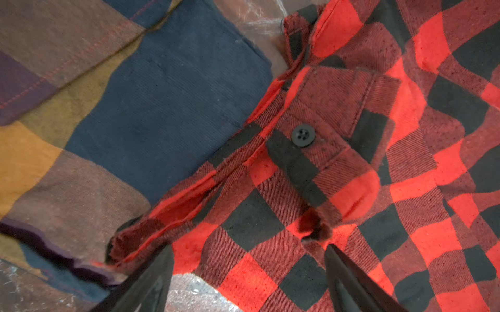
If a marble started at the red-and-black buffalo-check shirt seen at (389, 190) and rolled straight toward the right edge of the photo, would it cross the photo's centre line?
no
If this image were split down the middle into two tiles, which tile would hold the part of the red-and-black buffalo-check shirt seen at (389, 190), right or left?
right
